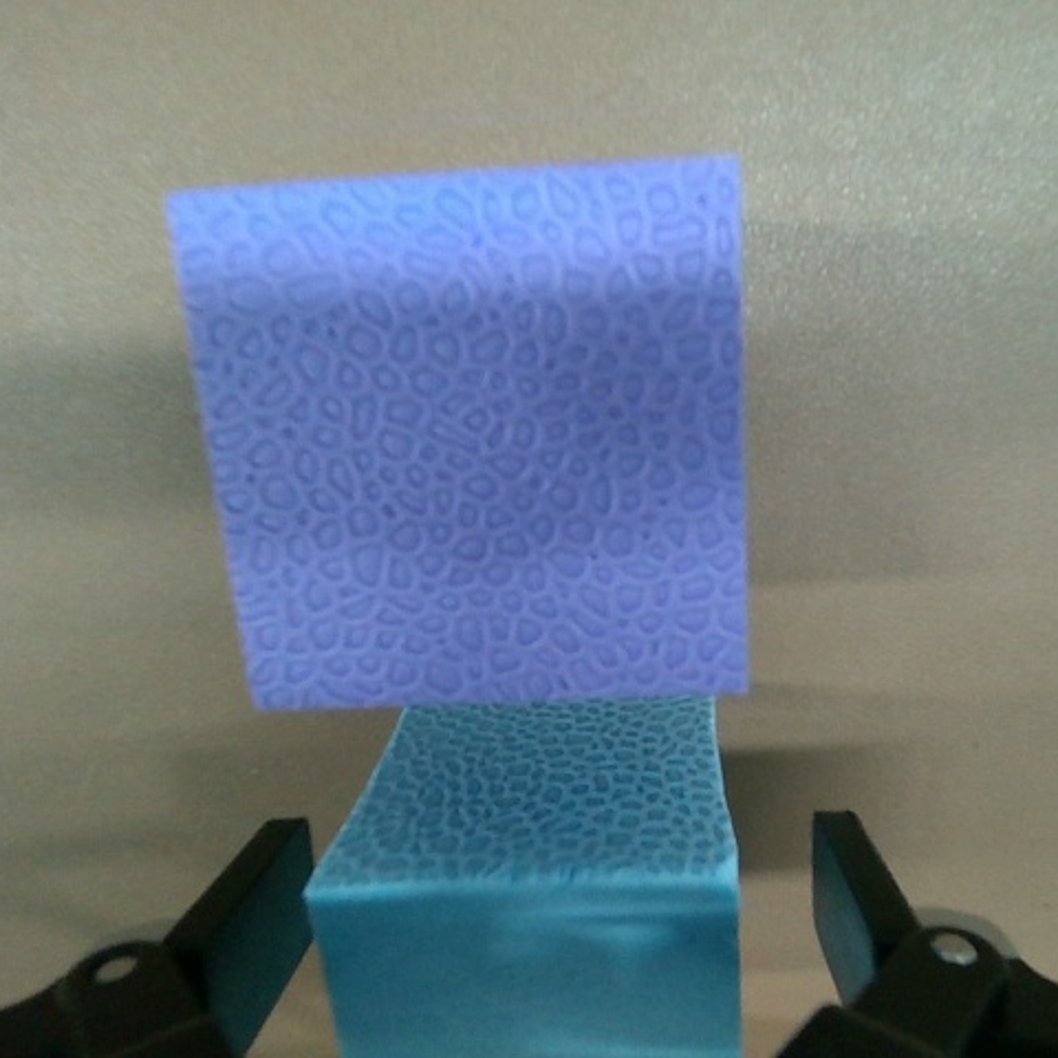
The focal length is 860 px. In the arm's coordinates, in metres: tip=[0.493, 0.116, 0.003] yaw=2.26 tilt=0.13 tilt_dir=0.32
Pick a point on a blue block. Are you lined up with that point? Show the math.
Blue block: at (530, 884)
Going straight down, the gripper lands at: (566, 842)
Gap right in the picture ≈ 0.001 m
Gap up in the picture ≈ 0.026 m (measured parallel to the ground, though from here the point appears below the landing spot)
Picture right, in the arm's axes = (cos(yaw), sin(yaw)) = (cos(2.26), sin(2.26)) = (-0.636, 0.772)
Picture up, in the arm's axes = (-sin(yaw), cos(yaw)) = (-0.772, -0.636)
Move = gap right × picture right + gap up × picture up = 0.001 × (-0.636, 0.772) + 0.026 × (-0.772, -0.636) = (-0.021, -0.016) m
New position = tip + move = (0.493, 0.116) + (-0.021, -0.016) = (0.472, 0.100) m
Distance to move = √((-0.021)² + (-0.016)²) = 0.026 m
Lined up (within 0.02 m)? 0.026 ≥ 0.02, so no
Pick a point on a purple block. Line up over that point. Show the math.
Purple block: at (463, 441)
Going straight down, the gripper lands at: (566, 842)
Gap right in the picture ≈ -0.005 m
Gap up in the picture ≈ 0.084 m
Picture right, in the arm's axes = (cos(yaw), sin(yaw)) = (cos(2.26), sin(2.26)) = (-0.636, 0.772)
Picture up, in the arm's axes = (-sin(yaw), cos(yaw)) = (-0.772, -0.636)
Move = gap right × picture right + gap up × picture up = -0.005 × (-0.636, 0.772) + 0.084 × (-0.772, -0.636) = (-0.062, -0.057) m
New position = tip + move = (0.493, 0.116) + (-0.062, -0.057) = (0.431, 0.059) m
Distance to move = √((-0.062)² + (-0.057)²) = 0.084 m
Lined up to begin with (within 0.02 m)? 0.084 ≥ 0.02, so no
